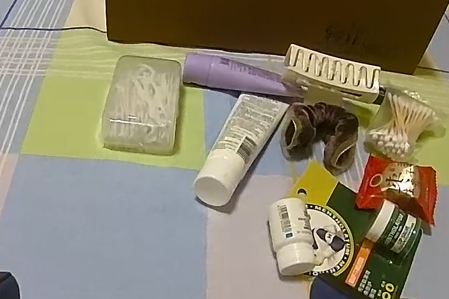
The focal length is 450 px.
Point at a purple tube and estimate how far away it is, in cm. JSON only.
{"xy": [212, 71], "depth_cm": 38.0}
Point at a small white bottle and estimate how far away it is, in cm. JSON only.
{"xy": [289, 225], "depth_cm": 28.0}
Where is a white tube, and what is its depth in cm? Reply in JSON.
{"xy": [252, 120], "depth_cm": 35.5}
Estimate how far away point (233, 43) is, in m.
0.428
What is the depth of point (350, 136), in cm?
32.7
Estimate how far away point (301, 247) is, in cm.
27.3
